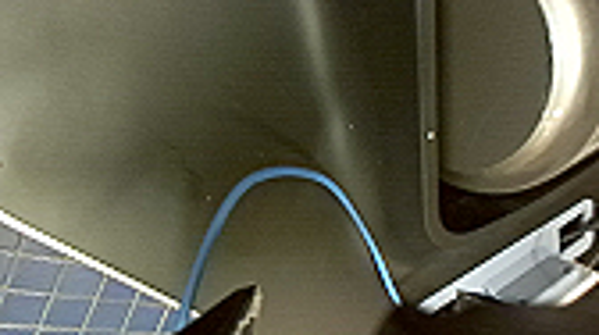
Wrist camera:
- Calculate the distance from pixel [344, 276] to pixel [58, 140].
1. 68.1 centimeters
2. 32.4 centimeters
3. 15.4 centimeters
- 3
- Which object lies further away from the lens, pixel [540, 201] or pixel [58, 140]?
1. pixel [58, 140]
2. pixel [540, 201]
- 2
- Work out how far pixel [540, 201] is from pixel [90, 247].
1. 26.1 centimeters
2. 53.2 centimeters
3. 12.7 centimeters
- 1
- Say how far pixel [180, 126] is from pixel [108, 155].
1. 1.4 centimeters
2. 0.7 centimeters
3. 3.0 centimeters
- 3
